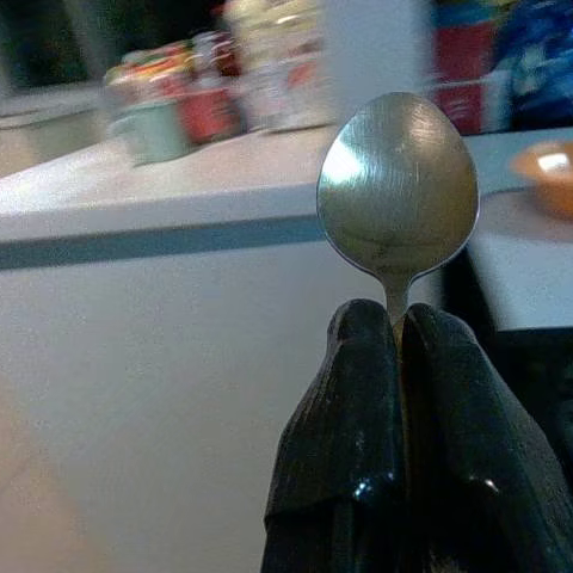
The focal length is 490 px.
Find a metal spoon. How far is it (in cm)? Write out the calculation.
Pixel: (398, 185)
Endpoints: (345, 126), (450, 257)
Size in the image = sqrt((450 - 345)**2 + (257 - 126)**2) = 168 px
Physical size ~ 4.4 cm
Distance from the camera = focal length * physical size / size in the image = 490 * 4.4 / 168 = 12.8 cm
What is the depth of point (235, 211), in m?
0.549
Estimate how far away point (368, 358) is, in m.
0.074
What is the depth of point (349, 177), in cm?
12.5
